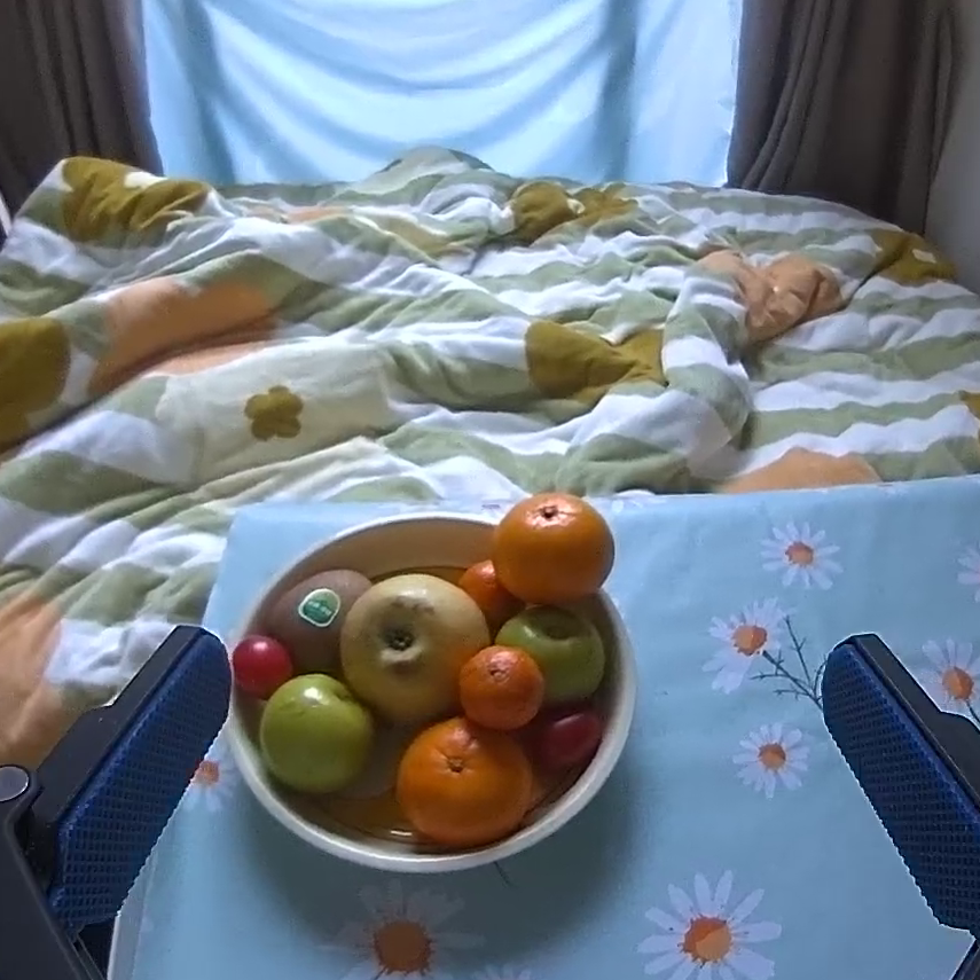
Someone behind the camera is looking at the kiwi. Which way should they turn their head to see the top orange at (x=556, y=546), left or right?
a: left
b: right
=> b
With x increasing toward the image's left edge, which of the kiwi or the top orange at (x=556, y=546) has the larger x?
a: the kiwi
b: the top orange
=> a
